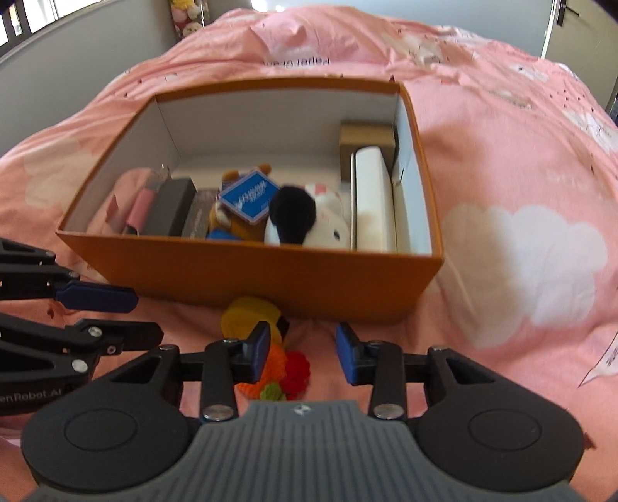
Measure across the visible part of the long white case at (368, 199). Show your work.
Real size ≈ 3.7 cm
Edges: (352, 199), (393, 199)
Size in pixels = 393 - 352 = 41 px
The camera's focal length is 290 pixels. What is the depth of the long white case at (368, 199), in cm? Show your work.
Distance from the camera = focal length · real size / size in pixels = 290 · 3.7 / 41 = 26.2 cm
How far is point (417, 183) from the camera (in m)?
0.198
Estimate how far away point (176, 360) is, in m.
0.080
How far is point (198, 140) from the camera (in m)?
0.346
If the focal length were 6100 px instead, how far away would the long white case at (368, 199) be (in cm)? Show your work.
Distance from the camera = focal length · real size / size in pixels = 6100 · 3.7 / 41 = 550.5 cm
